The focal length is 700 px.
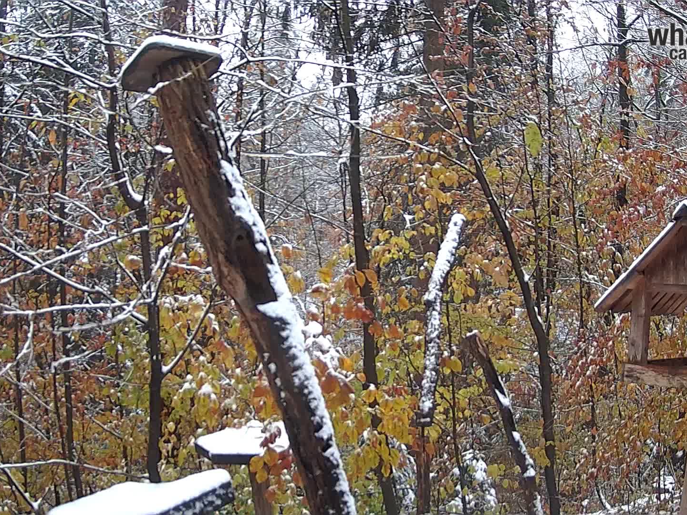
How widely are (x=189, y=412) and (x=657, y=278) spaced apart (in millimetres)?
3955

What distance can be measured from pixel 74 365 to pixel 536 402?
4959 mm

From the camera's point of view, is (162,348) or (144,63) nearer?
(144,63)

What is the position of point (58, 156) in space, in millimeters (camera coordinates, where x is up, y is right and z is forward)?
(860, -2415, 5816)

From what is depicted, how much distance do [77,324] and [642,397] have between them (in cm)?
516

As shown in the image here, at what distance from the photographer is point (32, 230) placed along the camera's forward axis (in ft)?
20.6

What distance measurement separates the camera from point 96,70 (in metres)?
5.03

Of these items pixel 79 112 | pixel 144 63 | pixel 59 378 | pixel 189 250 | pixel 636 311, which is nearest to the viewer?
pixel 144 63

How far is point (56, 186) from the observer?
6111 mm

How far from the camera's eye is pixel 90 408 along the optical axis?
7083mm

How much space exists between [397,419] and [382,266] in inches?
126

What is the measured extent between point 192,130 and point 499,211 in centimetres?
258

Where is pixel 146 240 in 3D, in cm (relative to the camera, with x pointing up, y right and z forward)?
(11, -120, 421)

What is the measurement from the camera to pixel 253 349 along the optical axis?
4197 mm

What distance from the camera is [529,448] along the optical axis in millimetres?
7312

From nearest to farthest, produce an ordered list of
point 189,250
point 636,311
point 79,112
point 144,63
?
1. point 144,63
2. point 636,311
3. point 79,112
4. point 189,250

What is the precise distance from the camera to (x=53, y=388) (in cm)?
574

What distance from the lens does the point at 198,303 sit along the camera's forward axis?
160 inches

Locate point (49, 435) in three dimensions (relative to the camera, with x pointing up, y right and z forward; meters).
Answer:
(-1.61, -2.66, 6.19)

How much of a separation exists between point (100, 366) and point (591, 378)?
4.63 meters

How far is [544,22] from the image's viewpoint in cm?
605

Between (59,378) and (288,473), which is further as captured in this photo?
(59,378)
